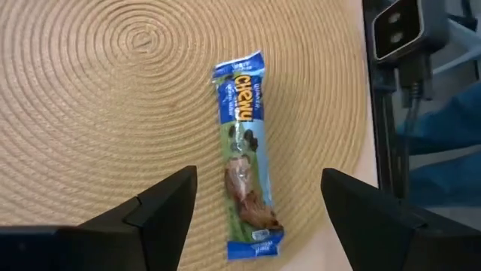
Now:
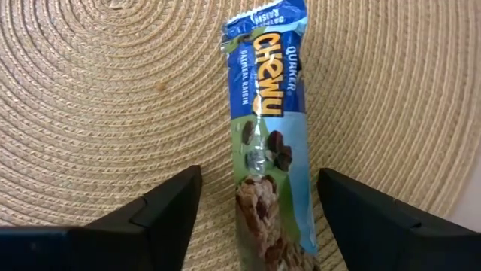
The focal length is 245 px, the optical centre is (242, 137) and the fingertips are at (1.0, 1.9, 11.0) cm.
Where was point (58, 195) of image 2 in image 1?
[99, 174]
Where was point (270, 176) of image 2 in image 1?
[246, 154]
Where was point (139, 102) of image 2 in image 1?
[157, 113]
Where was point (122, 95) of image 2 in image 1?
[145, 108]
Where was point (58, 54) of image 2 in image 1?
[102, 79]
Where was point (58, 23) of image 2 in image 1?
[102, 59]
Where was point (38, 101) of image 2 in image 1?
[86, 109]
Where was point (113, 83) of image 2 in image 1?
[140, 100]
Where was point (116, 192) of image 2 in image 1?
[141, 172]
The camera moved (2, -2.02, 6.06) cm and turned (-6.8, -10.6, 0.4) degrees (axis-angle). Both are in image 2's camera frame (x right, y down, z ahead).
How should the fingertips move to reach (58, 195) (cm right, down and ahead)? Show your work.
In image 1: (99, 174)
Lens distortion: small
Corrected for the turn = (99, 174) rotated by (6.8, 10.6, -0.4) degrees = (156, 144)
Parallax in x = 156 − 58 = 98 px
Pixels from centre = 156 − 242 = -86 px
Depth = (focal length × move right − pixels from centre × move ahead) ÷ parallax = (245 × 2 − (-86) × 6.06) ÷ 98 = (490 − (-521.16)) ÷ 98 = 1011.16 ÷ 98 = 10.3 cm
Right of the camera = (x − centre x) × depth ÷ focal length = (58 − 242) × 10.3 ÷ 245 = -7.7 cm
Down from the camera = (y − centre y) × depth ÷ focal length = (195 − 137) × 10.3 ÷ 245 = 2.4 cm
Offset = (right, down, depth) − fingertips = (-7.7, 2.4, 10.3) − (1.0, 1.9, 11.0) = (-8.7, 0.5, -0.7) cm
Between the fingers? no
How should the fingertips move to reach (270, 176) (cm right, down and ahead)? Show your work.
In image 1: (246, 154)
Lens distortion: small
Corrected for the turn = (246, 154) rotated by (6.8, 10.6, -0.4) degrees = (292, 125)
Parallax in y = 125 − 176 = -51 px
Pixels from centre = 125 − 137 = -12 px
Depth = (focal length × move down − pixels from centre × move ahead) ÷ parallax = (245 × (-2.02) − (-12) × 6.06) ÷ (-51) = (-494.9 − (-72.72)) ÷ (-51) = -422.18 ÷ (-51) = 8.3 cm
Right of the camera = (x − centre x) × depth ÷ focal length = (270 − 242) × 8.3 ÷ 245 = 0.9 cm
Down from the camera = (y − centre y) × depth ÷ focal length = (176 − 137) × 8.3 ÷ 245 = 1.3 cm
Offset = (right, down, depth) − fingertips = (0.9, 1.3, 8.3) − (1.0, 1.9, 11.0) = (-0.1, -0.6, -2.7) cm
Between the fingers? maybe
